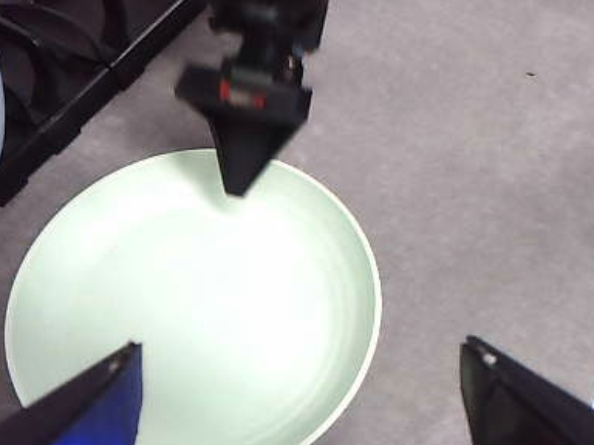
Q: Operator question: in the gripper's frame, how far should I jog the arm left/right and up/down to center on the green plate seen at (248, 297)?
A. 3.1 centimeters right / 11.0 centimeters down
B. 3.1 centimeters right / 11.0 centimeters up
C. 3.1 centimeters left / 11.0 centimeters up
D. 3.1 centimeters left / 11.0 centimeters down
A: D
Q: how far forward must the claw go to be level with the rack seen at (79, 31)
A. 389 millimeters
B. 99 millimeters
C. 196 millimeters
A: A
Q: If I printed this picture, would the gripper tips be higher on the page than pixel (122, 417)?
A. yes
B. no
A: A
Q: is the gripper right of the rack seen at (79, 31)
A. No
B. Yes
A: B
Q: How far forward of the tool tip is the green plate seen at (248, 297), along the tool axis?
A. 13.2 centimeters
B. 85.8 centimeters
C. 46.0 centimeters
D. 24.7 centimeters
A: D
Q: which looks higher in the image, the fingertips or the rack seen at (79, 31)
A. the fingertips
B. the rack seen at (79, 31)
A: B
